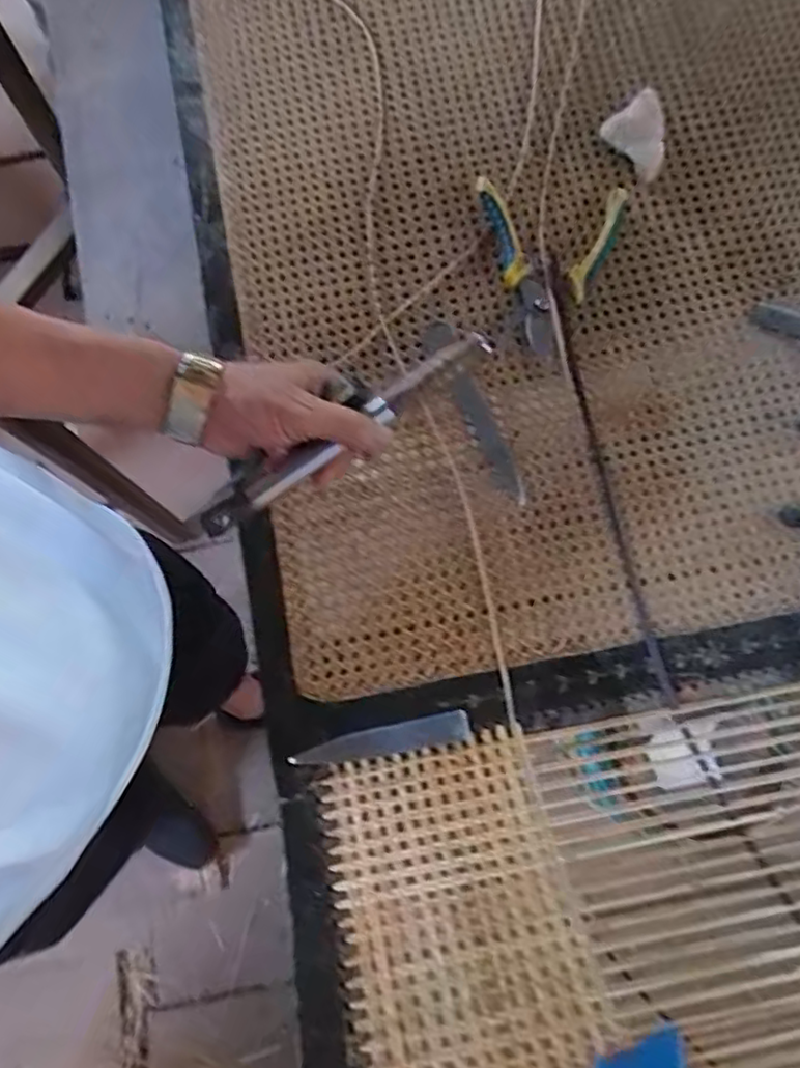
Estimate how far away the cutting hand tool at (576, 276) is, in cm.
61.9
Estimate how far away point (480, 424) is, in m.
0.604
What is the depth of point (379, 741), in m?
0.533
